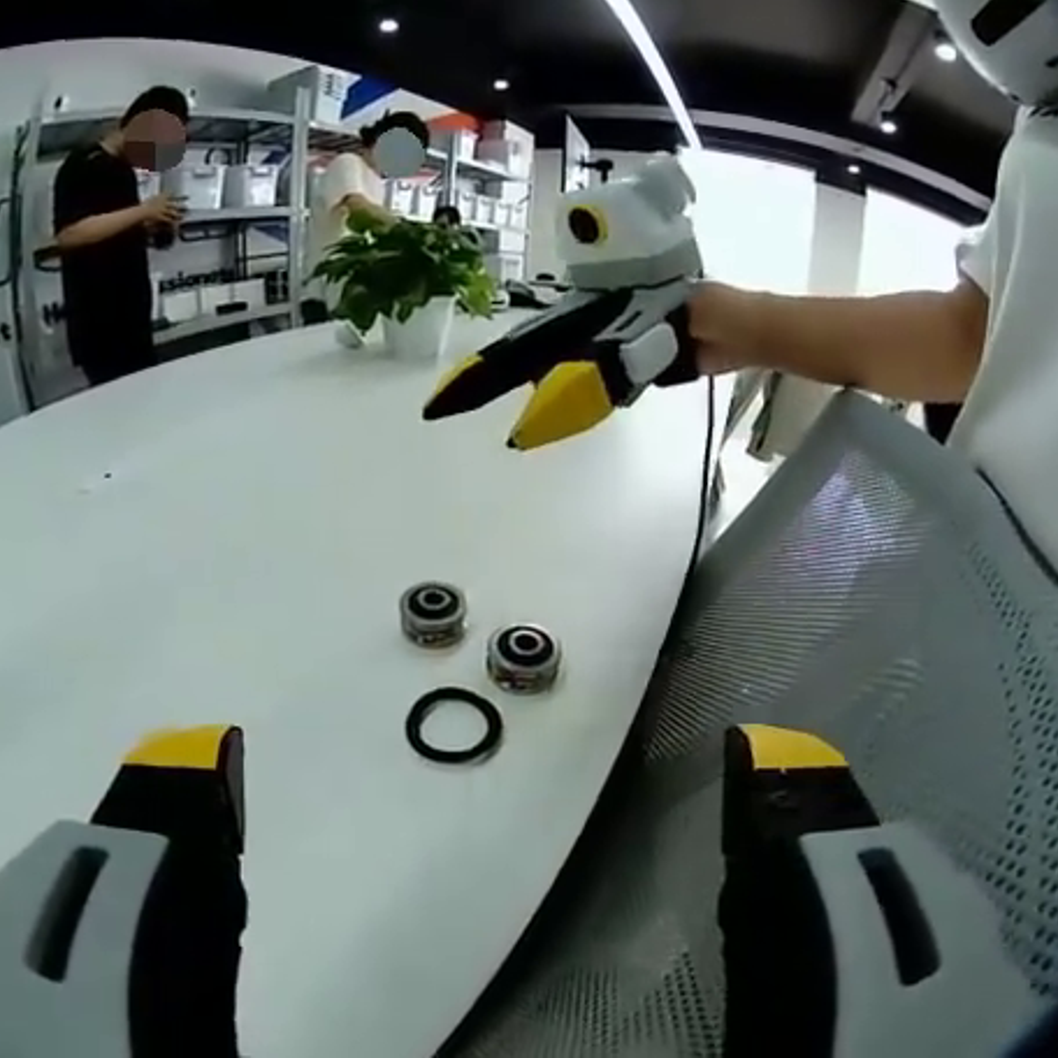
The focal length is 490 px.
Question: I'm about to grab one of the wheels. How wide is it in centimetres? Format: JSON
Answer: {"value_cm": 3.9}

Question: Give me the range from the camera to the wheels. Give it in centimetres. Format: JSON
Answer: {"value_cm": 28.5}

